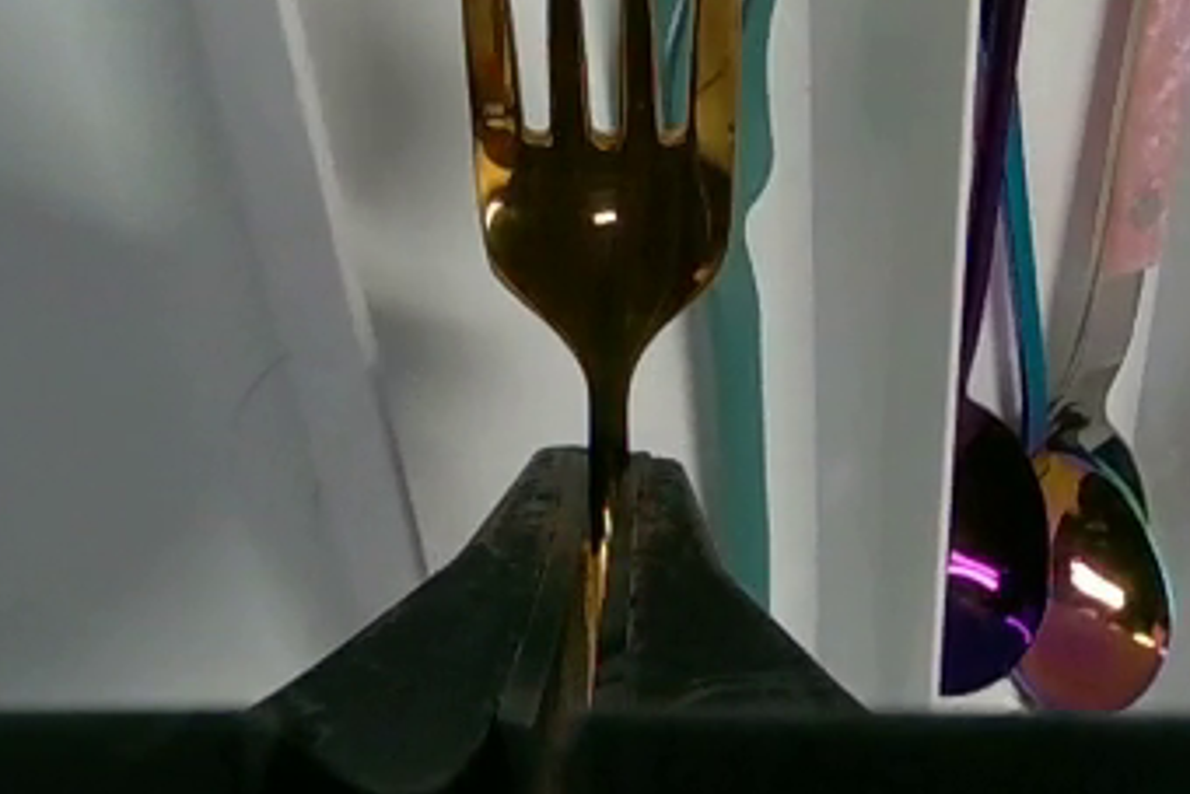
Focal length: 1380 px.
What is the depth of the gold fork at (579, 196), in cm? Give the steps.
Physical size ≈ 2.3 cm
Edges: (480, 201), (729, 191)
Apparent size = √((729 − 480)² + (201 − 191)²) = 249 px
Distance = focal length × physical size / apparent size = 1380 × 2.3 / 249 = 12.7 cm
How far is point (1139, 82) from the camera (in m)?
0.219
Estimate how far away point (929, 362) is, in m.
0.195
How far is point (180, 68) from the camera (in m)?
0.148
